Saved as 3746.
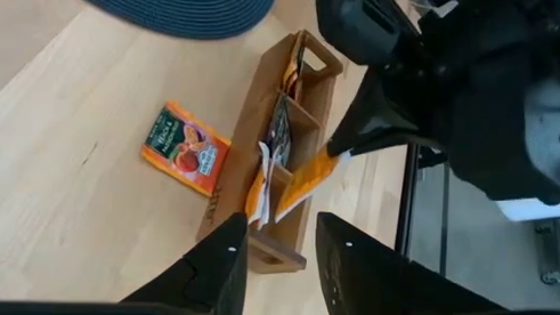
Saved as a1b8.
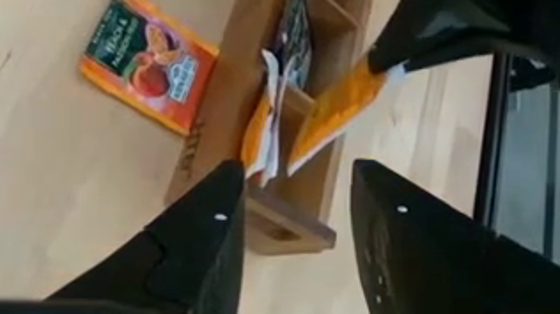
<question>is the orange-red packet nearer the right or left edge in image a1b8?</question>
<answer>Left</answer>
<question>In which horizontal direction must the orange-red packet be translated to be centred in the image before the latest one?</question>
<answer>Right</answer>
